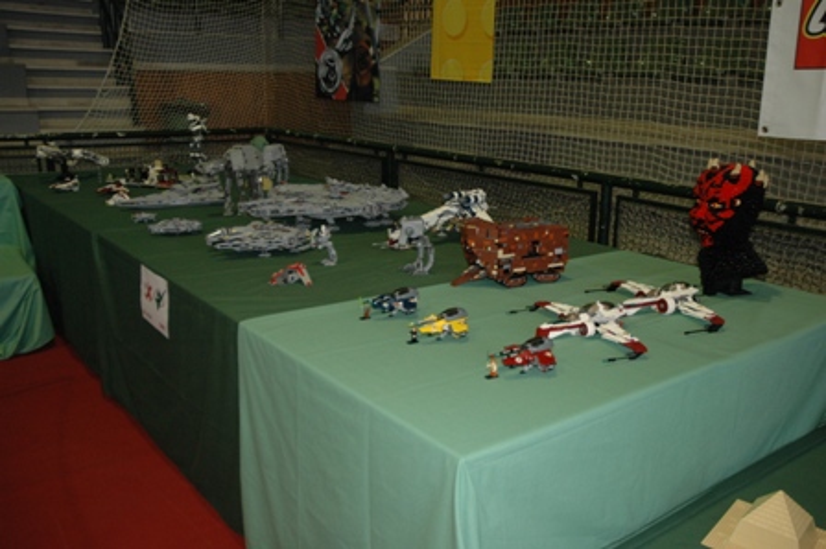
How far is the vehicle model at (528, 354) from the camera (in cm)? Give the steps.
Edges: (501, 357), (555, 355)
Physical size ≈ 13.7 cm
Apparent size = √((555 - 501)² + (357 - 355)²) = 54 px
Focal length ≈ 760 px
Depth = focal length · physical size / apparent size = 760 · 13.7 / 54 = 192.8 cm
